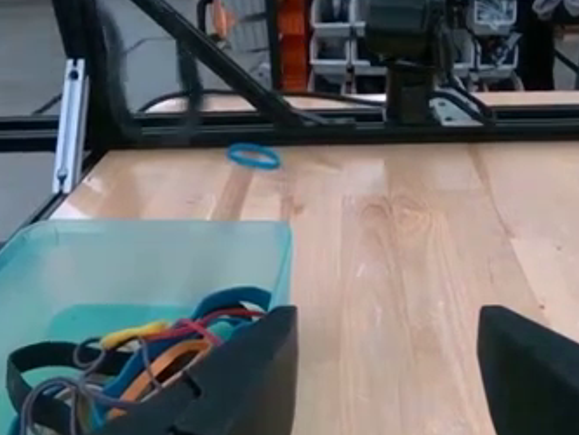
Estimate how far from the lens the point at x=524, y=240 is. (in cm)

around 45.6 centimetres

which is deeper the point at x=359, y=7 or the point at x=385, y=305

the point at x=359, y=7

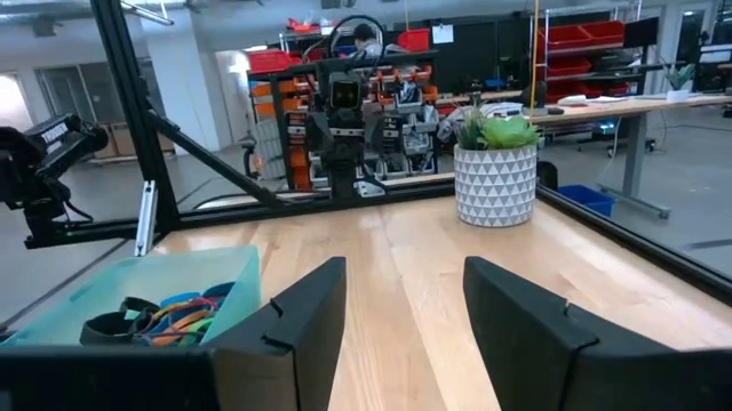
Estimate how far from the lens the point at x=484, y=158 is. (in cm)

around 56.1 centimetres

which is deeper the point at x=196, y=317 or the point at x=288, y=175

the point at x=288, y=175

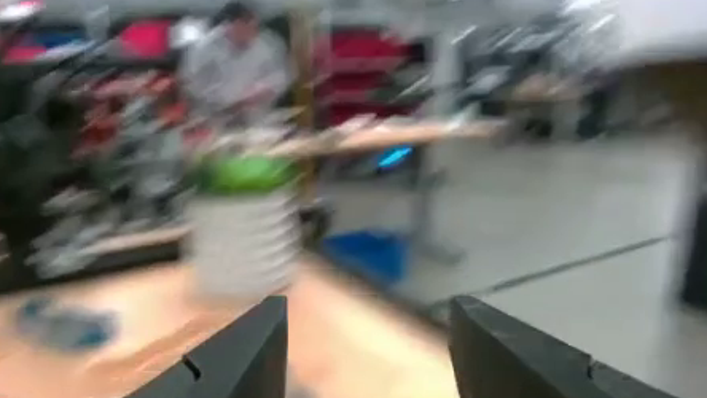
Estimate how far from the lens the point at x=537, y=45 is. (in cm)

around 533.5 centimetres

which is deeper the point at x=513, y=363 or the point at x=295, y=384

the point at x=295, y=384

